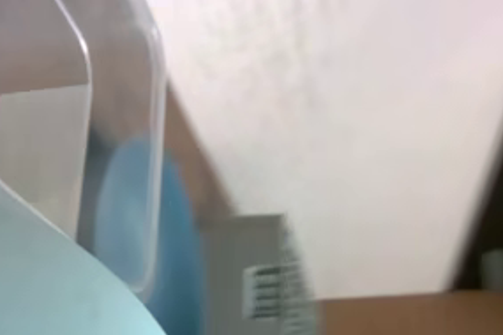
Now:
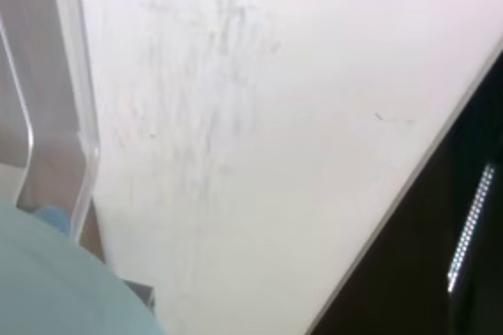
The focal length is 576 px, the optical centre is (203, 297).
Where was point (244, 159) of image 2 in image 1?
[344, 41]
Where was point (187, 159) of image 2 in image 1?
[281, 63]
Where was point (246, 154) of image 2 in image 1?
[344, 33]
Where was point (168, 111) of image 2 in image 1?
[245, 14]
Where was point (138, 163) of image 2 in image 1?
[231, 86]
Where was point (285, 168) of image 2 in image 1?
[393, 35]
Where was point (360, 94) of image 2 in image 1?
out of view
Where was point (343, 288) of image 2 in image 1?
[498, 161]
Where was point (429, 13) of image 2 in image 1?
out of view
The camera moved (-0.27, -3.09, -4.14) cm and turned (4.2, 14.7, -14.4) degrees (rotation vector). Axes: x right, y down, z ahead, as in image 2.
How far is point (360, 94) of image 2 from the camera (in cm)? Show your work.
Same point in image 1: out of view, so can't triangulate
Estimated depth ≈ 51.4 cm
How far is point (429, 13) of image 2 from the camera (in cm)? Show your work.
Same point in image 1: out of view, so can't triangulate
Estimated depth ≈ 43.1 cm
